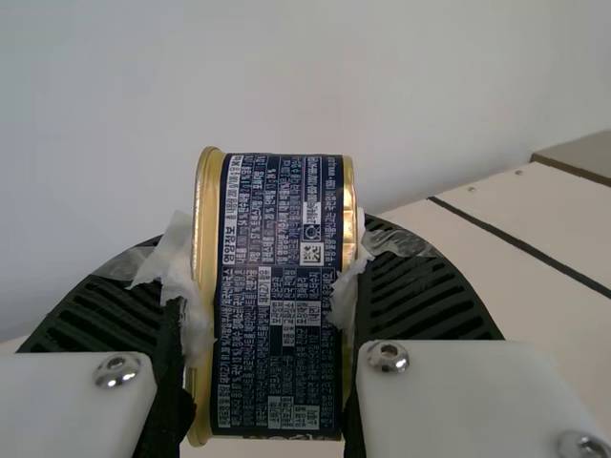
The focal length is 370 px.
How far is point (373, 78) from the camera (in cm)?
55.3
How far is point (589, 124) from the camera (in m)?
0.84
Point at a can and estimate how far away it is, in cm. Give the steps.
Location: (244, 264)
Edge pixels: (264, 436), (278, 155)
Span in pixels = √((278 − 264)² + (436 − 155)²) = 281 px
Real span ≈ 8.0 cm
Depth = focal length × real span / span in pixels = 370 × 8.0 / 281 = 10.5 cm
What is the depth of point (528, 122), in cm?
74.4
